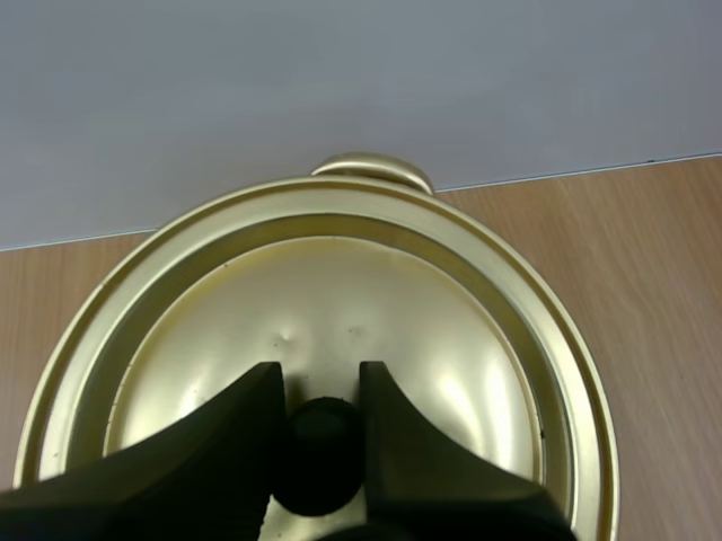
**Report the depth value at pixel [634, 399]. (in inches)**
8.4

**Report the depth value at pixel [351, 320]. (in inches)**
5.7

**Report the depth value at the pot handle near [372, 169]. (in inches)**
5.9

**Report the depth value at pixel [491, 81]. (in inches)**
6.7

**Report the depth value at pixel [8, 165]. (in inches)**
6.8

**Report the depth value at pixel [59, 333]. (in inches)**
9.0

